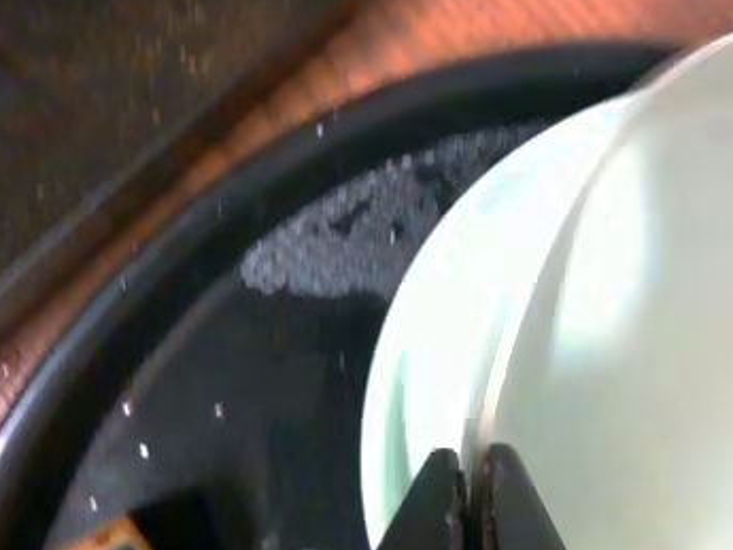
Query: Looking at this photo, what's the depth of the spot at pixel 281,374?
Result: About 19.0 cm.
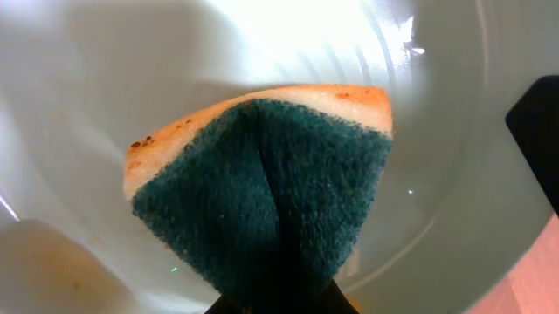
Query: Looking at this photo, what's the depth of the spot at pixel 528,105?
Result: About 7.0 cm.
